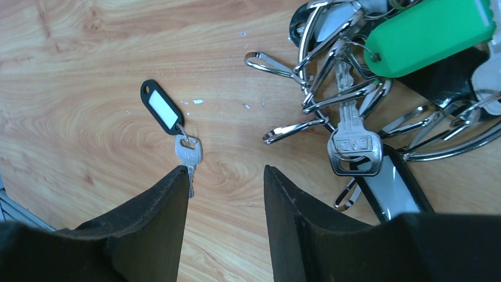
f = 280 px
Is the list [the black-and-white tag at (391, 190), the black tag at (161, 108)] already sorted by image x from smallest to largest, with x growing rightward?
no
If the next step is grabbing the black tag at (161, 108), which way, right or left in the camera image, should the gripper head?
left
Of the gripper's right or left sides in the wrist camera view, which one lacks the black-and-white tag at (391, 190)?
left
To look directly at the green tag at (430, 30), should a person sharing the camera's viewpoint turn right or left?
right
